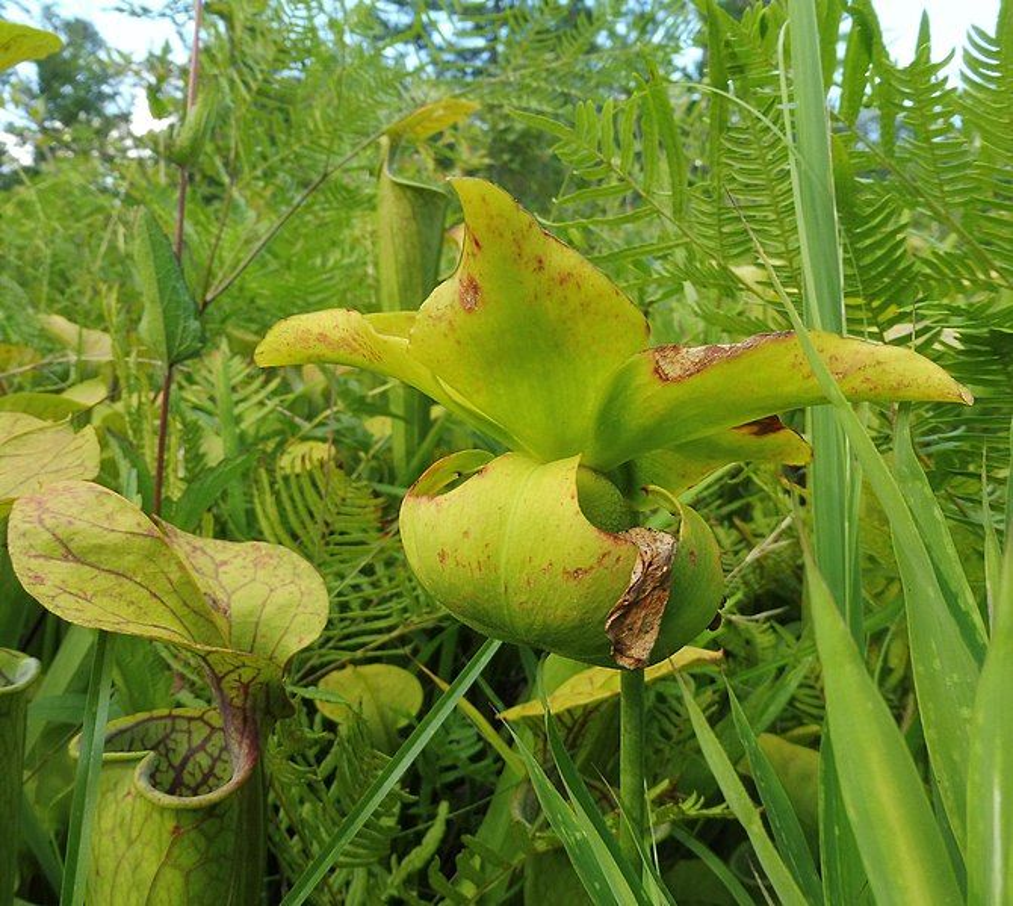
Relative to the camera, the plant stem @ <632, 766> sits at a depth of 199 mm.
The depth of pixel <602, 501> is 199 mm.
The range from the camera to the tall grass blade @ <921, 604> is 190 mm.
Looking through the camera, pixel <554, 339> is about 193 mm away.
Looking through the camera, pixel <918, 380> is about 178 mm away.
Relative to the camera, pixel <209, 604> sits at a depth of 248 mm.
